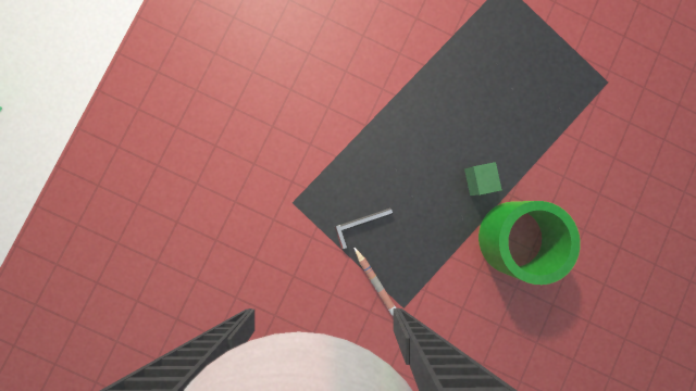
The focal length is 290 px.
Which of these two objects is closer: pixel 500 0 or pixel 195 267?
pixel 195 267

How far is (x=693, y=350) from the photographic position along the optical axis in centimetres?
38.6

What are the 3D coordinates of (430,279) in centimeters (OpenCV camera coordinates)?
(10.8, 11.1, 37.5)

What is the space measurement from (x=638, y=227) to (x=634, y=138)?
123mm

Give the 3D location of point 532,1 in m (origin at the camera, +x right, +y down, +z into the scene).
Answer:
(0.256, -0.270, 0.396)

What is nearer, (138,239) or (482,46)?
(138,239)

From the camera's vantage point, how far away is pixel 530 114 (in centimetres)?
38.9

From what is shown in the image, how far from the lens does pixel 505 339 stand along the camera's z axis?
1.234 ft

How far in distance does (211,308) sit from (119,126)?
26.2 centimetres

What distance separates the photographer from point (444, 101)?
1.262ft

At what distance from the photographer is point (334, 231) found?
37.2 cm

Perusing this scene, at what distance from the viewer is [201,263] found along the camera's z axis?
0.364 meters

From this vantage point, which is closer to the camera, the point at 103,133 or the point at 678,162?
the point at 103,133

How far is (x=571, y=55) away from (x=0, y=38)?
1809 mm

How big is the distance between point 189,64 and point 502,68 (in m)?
0.419

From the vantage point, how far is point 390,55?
38.5 centimetres

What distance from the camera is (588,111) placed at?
0.393 meters
